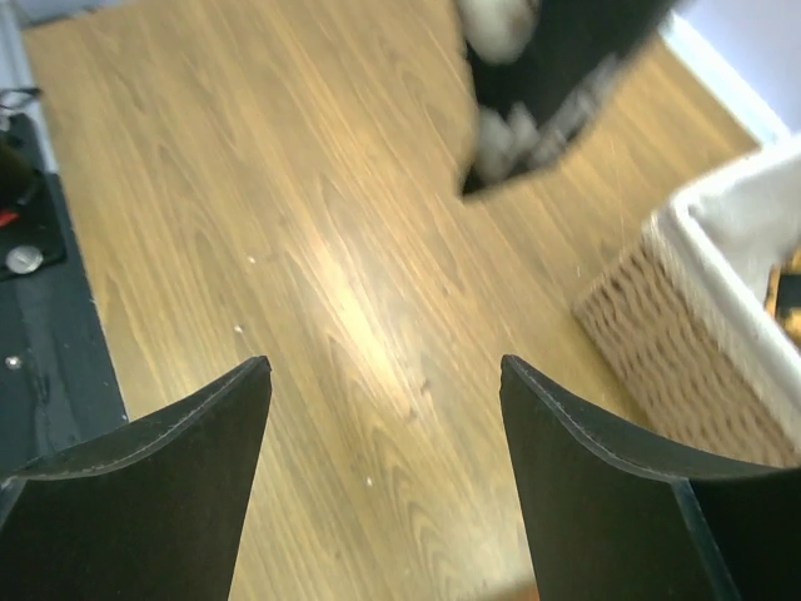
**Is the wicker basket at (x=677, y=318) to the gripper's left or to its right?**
Right

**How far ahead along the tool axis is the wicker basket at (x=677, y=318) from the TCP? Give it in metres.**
Roughly 0.123 m

